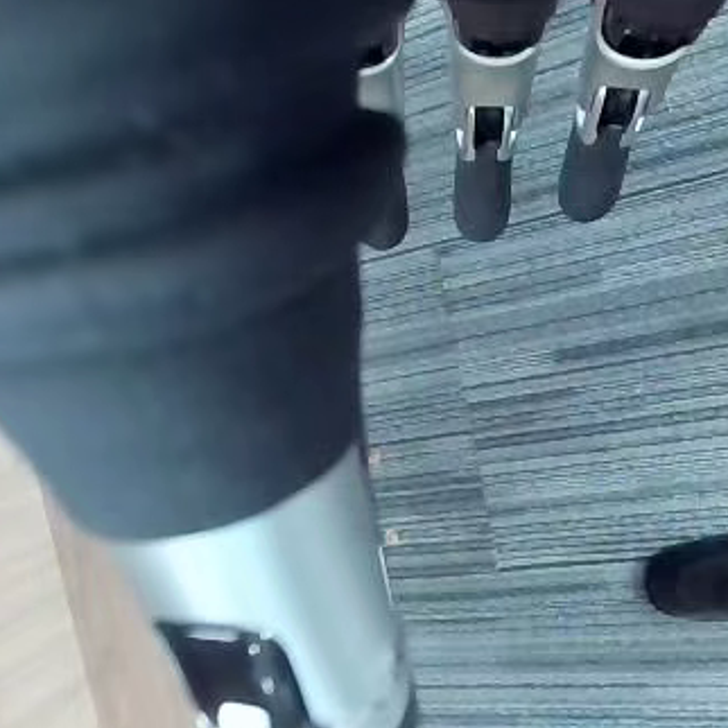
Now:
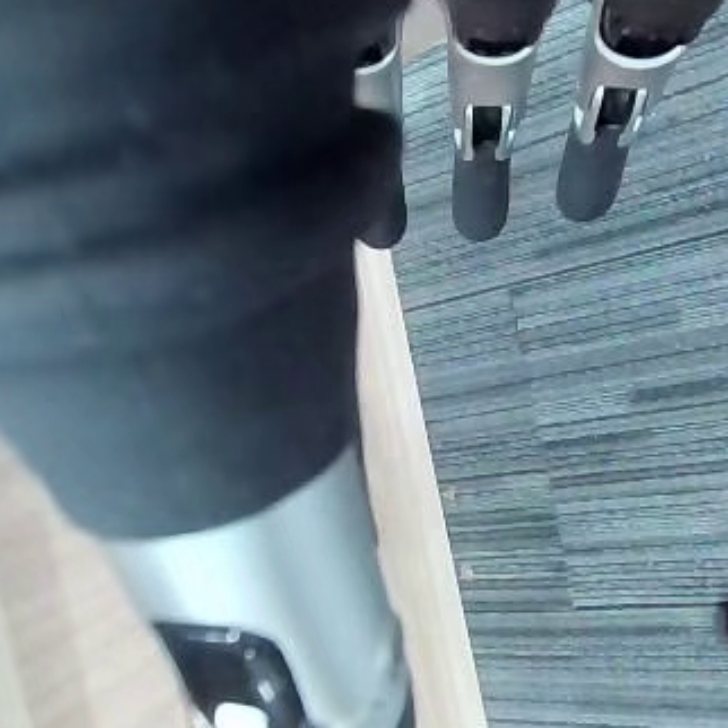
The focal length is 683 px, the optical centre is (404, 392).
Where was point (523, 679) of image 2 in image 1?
[448, 643]
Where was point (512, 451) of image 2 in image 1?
[437, 413]
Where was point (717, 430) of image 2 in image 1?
[636, 388]
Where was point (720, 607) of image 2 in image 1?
[637, 562]
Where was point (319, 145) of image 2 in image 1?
on the gripper
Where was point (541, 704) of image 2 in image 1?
[465, 667]
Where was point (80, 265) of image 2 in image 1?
on the gripper
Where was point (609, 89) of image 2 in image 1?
on the gripper
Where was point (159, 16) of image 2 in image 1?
on the gripper
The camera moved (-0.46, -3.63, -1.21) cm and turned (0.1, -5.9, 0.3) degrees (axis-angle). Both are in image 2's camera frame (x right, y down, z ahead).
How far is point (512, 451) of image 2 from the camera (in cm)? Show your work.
Match in image 1: (437, 413)
Lens distortion: small
Corrected for the turn = (437, 413) rotated by (-0.1, 5.9, -0.3) degrees = (508, 414)
Shift in y = 414 - 451 = -37 px
Pixels from centre = 414 - 392 = 22 px
Depth = (focal length × move down - pixels from centre × move ahead) / shift = (683 × (-3.63) - 22 × (-1.21)) / (-37) = (-2479.29 - (-26.62)) / (-37) = -2452.67 / (-37) = 66.3 cm
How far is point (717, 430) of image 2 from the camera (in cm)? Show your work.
Match in image 1: (636, 388)
Lens distortion: small
Corrected for the turn = (636, 388) rotated by (-0.1, 5.9, -0.3) degrees = (718, 388)
Shift in y = 388 - 430 = -42 px
Pixels from centre = 388 - 392 = -4 px
Depth = (focal length × move down - pixels from centre × move ahead) / shift = (683 × (-3.63) - (-4) × (-1.21)) / (-42) = (-2479.29 - 4.84) / (-42) = -2484.13 / (-42) = 59.1 cm
